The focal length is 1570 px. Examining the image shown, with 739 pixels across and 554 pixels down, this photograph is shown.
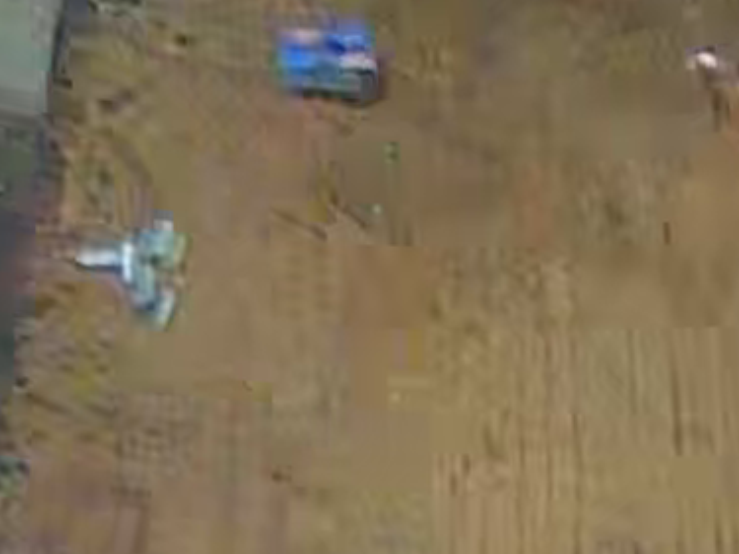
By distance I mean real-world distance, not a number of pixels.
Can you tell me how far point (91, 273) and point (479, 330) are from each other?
23.3 centimetres

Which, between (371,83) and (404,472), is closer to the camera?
(404,472)

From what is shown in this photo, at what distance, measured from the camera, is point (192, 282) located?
932mm

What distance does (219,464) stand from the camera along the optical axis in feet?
2.950

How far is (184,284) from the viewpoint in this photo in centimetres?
93.0

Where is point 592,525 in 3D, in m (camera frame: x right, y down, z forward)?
(0.125, 0.139, 0.883)

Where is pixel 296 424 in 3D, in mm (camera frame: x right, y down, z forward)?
(-42, 86, 908)

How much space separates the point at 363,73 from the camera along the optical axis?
993mm

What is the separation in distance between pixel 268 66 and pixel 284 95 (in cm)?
2.2

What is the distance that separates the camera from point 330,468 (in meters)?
0.896

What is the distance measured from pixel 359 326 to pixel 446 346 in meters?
0.053

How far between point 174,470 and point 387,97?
269 mm

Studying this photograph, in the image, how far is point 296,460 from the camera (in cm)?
89.8

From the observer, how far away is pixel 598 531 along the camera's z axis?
883 mm

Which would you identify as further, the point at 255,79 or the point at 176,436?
the point at 255,79

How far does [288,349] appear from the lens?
3.025ft

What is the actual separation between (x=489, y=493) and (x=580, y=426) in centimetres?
6.6

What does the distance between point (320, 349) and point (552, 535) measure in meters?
0.172

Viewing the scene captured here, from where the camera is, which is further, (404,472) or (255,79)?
(255,79)

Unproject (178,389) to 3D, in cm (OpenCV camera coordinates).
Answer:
(-11.2, 6.6, 91.4)

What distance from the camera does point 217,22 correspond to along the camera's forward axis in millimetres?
1017
